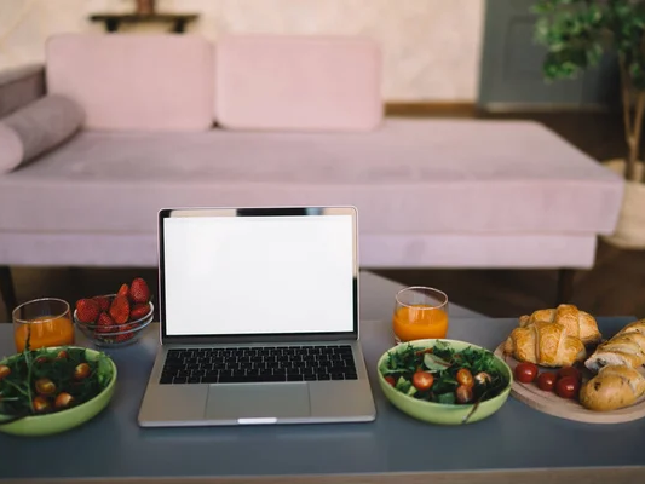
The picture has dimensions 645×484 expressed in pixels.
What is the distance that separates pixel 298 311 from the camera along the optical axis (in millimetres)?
1186

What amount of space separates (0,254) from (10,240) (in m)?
0.06

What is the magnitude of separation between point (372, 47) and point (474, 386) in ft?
6.55

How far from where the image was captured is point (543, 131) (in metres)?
2.76

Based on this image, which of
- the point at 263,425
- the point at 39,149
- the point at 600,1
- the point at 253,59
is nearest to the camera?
the point at 263,425

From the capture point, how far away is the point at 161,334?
1.16 m

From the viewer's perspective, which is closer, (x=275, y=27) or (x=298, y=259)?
(x=298, y=259)

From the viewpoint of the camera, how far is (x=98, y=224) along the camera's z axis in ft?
6.94

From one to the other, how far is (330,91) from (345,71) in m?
0.09

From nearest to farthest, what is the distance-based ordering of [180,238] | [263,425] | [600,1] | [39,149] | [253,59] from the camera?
[263,425], [180,238], [39,149], [253,59], [600,1]

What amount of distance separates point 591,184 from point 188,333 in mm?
1439

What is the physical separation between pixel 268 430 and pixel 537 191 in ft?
4.64

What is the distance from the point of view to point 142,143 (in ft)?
8.11

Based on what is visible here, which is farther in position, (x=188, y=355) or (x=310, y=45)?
(x=310, y=45)

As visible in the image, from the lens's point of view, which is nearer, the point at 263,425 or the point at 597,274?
the point at 263,425

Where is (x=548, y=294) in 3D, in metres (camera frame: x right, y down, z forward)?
(0.78, 0.18, 2.43)

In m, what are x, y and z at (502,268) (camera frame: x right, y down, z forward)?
(0.63, 0.09, 2.45)

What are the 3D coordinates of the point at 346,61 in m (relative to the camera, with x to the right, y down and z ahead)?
(0.09, -0.70, 2.69)

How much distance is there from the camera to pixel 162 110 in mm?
2660

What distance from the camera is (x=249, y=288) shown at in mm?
1182

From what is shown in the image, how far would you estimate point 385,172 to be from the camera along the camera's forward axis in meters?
2.18

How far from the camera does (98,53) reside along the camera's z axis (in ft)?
8.66

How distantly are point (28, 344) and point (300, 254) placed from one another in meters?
0.44
